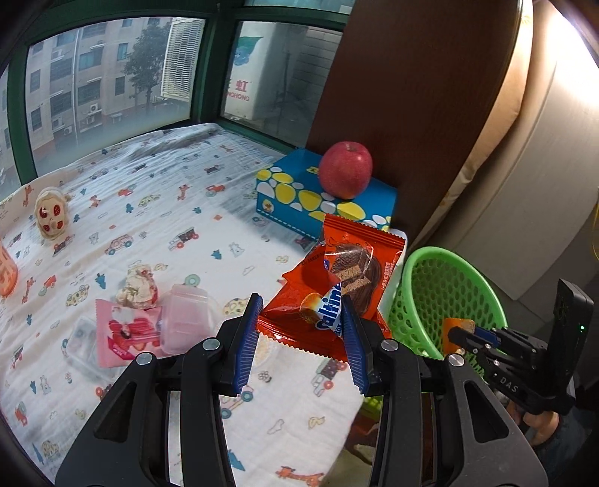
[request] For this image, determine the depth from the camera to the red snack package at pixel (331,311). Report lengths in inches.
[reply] About 4 in from the camera.
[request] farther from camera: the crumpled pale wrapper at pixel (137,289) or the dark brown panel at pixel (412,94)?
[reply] the dark brown panel
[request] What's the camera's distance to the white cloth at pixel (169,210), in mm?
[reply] 369 mm or so.
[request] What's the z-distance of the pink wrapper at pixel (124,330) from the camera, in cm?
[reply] About 17 cm from the camera.
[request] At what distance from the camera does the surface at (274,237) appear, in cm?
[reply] That's 39 cm.
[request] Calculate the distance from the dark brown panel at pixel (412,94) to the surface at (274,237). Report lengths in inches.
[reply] About 14 in apart.
